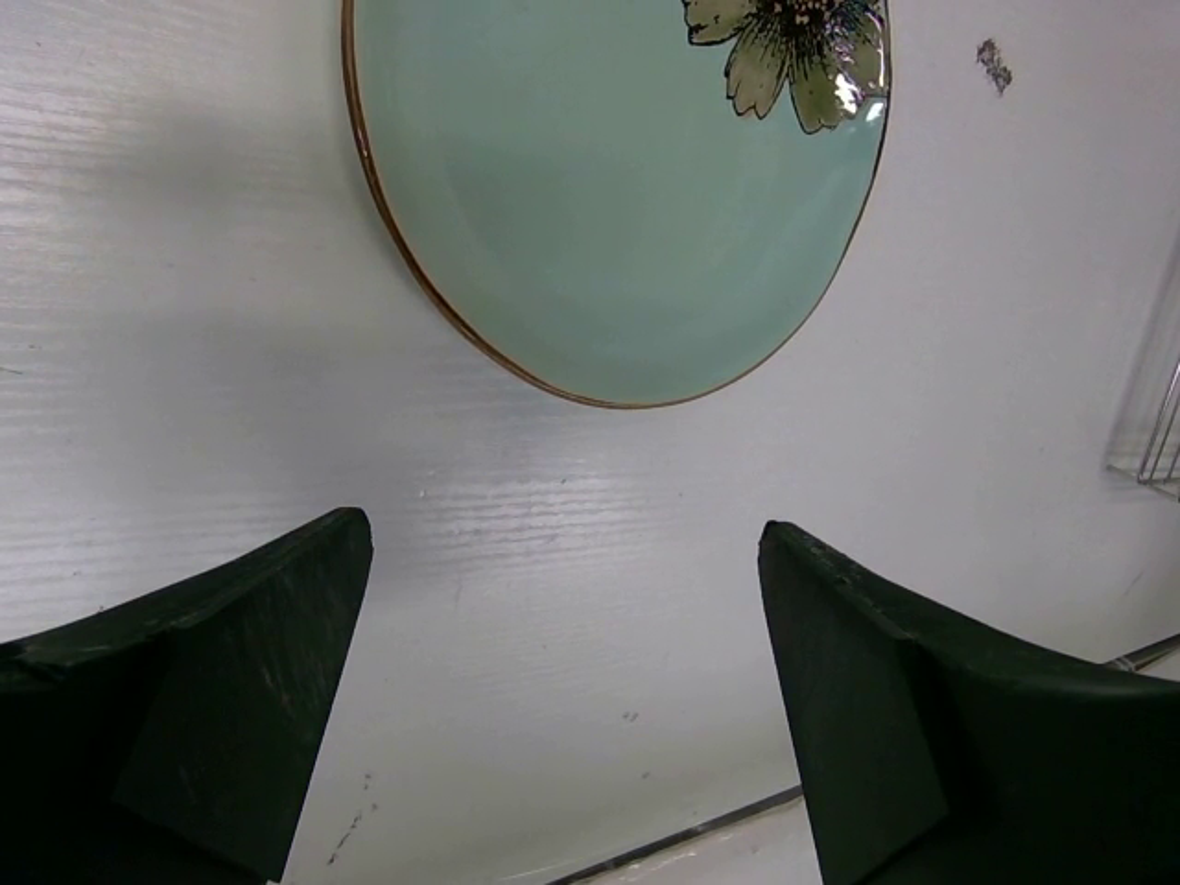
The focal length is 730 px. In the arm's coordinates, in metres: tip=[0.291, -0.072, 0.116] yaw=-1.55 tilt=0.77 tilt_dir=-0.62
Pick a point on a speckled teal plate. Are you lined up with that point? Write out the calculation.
Speckled teal plate: pixel (620, 185)
Going straight down, the gripper lands at: (411, 420)
Gap right in the picture ≈ 0.076 m
Gap up in the picture ≈ 0.075 m
Picture right, in the arm's axes = (cos(yaw), sin(yaw)) = (cos(-1.55), sin(-1.55)) = (0.021, -1.000)
Picture up, in the arm's axes = (-sin(yaw), cos(yaw)) = (1.000, 0.021)
Move = gap right × picture right + gap up × picture up = 0.076 × (0.021, -1.000) + 0.075 × (1.000, 0.021) = (0.077, -0.074) m
Target = tip + move = (0.291, -0.072) + (0.077, -0.074) = (0.368, -0.146) m
Distance to move = √(0.077² + (-0.074)²) = 0.107 m
Lined up (within 0.02 m)? 0.107 ≥ 0.02, so no
